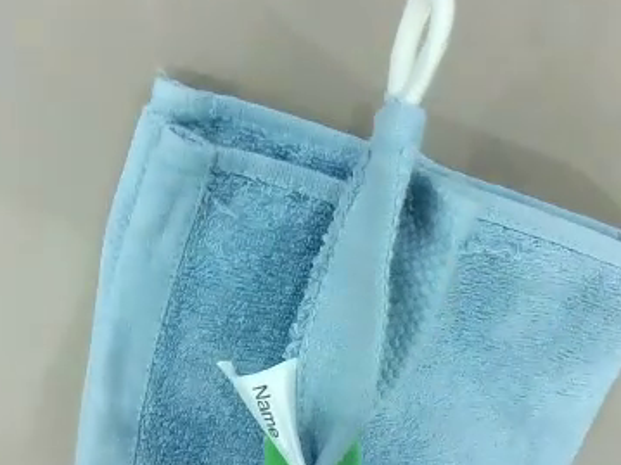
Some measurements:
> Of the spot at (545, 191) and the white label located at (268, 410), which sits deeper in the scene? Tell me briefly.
I think the spot at (545, 191).
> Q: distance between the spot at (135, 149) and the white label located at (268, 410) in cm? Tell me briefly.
It comes to 8.5 cm.
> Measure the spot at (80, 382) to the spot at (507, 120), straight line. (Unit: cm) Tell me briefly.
Approximately 16.7 cm.
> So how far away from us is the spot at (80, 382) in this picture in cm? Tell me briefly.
20.1 cm.
